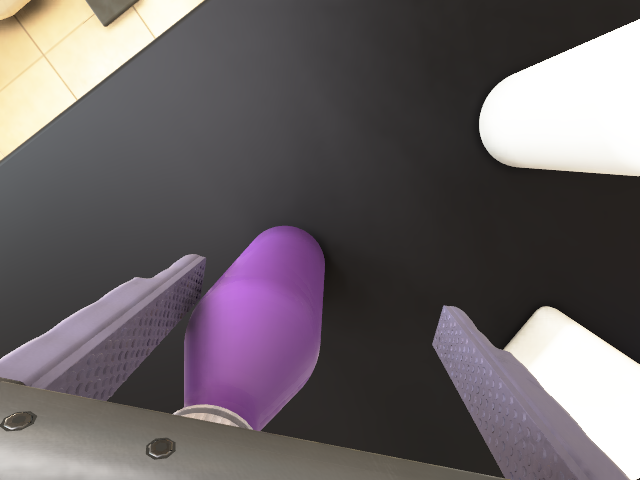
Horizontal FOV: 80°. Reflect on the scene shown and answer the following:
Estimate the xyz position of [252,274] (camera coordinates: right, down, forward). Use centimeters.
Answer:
(-3.2, 1.6, 17.9)

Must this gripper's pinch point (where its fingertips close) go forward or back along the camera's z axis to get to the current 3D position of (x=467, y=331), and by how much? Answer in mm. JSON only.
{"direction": "back", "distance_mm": 32}

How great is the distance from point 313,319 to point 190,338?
5.4cm

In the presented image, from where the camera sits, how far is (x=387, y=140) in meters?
0.288

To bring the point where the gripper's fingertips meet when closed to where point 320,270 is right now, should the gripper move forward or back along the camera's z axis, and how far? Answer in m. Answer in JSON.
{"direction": "forward", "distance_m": 0.048}

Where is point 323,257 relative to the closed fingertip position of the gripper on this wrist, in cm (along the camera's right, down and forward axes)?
(0.2, -2.0, 9.2)

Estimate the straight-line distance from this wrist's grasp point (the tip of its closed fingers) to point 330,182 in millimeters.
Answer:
120

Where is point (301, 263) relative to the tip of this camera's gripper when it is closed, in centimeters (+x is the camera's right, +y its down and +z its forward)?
(-1.2, -2.0, 1.5)

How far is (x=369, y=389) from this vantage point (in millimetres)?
336

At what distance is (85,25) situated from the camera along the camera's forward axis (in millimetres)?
1081

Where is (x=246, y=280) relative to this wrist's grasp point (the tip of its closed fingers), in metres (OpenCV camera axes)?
(-0.034, -0.015, -0.034)

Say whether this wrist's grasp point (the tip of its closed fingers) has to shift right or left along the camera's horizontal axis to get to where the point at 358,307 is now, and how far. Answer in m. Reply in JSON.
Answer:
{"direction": "right", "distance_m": 0.032}

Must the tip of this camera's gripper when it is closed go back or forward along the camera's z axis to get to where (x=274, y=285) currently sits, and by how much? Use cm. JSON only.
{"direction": "back", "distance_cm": 3.4}

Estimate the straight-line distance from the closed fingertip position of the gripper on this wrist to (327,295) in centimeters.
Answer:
11.3

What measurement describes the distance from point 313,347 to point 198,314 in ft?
0.172

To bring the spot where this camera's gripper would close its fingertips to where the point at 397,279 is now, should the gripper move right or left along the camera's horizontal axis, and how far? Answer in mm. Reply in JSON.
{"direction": "right", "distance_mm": 63}

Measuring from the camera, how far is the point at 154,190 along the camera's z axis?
11.90 inches

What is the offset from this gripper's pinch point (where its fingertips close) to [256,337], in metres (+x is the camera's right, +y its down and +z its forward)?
(-0.025, 0.004, -0.061)

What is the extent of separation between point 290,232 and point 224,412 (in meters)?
0.177

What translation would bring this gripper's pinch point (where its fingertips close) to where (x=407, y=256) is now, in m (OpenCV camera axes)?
(0.070, -0.020, 0.102)
